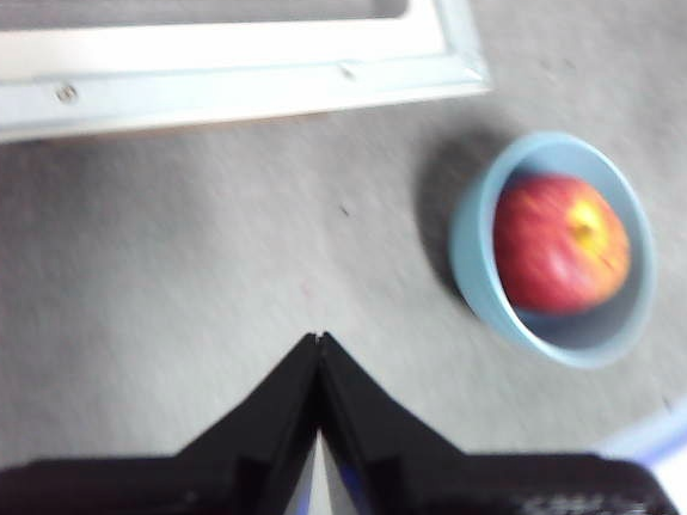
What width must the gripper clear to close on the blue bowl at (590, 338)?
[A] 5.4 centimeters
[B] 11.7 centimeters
B
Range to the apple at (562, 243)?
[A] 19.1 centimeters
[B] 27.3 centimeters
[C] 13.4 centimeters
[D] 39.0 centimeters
B
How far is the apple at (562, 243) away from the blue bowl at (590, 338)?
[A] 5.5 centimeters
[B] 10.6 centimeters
A
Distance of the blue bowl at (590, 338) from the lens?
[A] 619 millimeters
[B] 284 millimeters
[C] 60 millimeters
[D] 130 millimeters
B
